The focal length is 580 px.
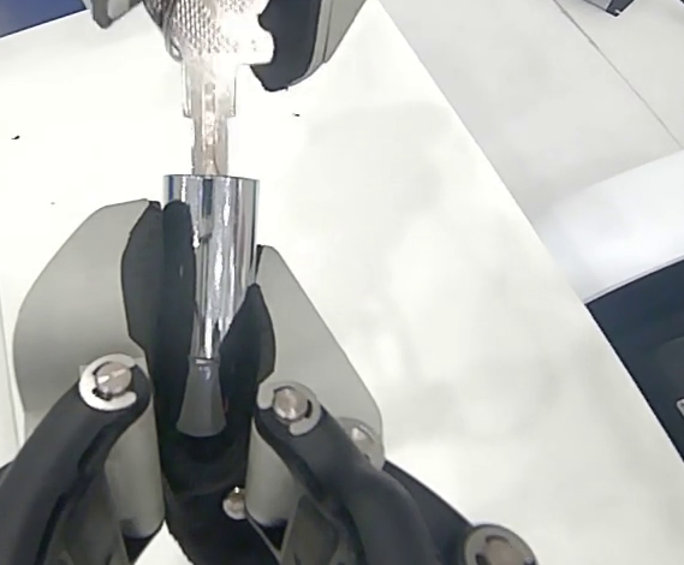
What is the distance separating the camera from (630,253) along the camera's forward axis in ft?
2.466

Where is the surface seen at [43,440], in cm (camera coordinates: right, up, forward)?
(-3.8, -2.1, 6.9)

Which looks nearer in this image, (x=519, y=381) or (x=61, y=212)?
(x=519, y=381)

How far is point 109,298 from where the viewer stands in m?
0.088

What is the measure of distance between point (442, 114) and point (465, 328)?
0.186 meters

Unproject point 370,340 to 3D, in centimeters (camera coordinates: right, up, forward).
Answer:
(1.8, -3.9, 40.7)

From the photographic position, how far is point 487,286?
0.429 m

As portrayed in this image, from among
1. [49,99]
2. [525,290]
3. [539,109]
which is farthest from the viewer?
[539,109]

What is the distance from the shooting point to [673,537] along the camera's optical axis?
364 millimetres

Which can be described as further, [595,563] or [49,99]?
[49,99]

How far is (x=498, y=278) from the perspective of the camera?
0.431 m

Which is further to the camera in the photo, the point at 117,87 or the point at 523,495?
the point at 117,87

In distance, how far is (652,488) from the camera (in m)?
0.375

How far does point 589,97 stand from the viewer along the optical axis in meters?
1.307

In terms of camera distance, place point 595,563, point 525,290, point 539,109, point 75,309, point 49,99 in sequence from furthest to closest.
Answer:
point 539,109 > point 49,99 > point 525,290 > point 595,563 > point 75,309

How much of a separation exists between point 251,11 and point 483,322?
0.338m

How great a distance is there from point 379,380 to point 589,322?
0.471 ft

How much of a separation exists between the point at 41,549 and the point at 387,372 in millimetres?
344

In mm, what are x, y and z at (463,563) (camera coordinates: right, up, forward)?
(14, -34, 75)

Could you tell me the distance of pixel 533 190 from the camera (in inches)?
47.37

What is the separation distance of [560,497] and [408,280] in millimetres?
160

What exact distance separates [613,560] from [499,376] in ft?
0.379

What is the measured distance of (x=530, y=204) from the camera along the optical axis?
1187 mm
